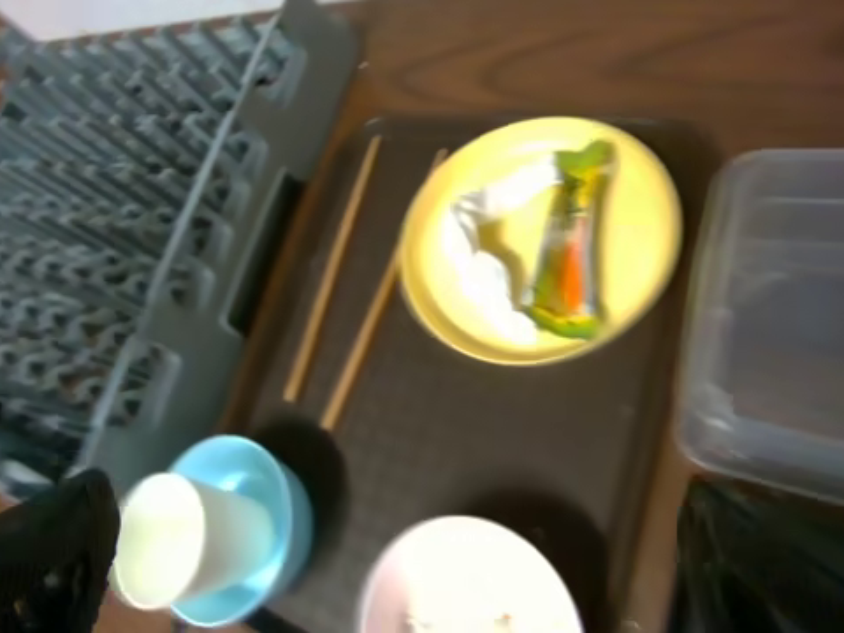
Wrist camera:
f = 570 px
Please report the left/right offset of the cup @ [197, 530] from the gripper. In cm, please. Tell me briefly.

Just about 11 cm to the left.

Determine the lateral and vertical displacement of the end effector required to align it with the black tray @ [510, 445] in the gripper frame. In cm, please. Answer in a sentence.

Shift 7 cm to the right and 15 cm down.

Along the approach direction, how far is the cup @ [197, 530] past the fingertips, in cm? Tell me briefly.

Approximately 18 cm.

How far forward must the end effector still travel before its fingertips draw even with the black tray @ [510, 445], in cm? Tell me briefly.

Close to 22 cm.

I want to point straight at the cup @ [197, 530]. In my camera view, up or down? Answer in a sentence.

Shift down.

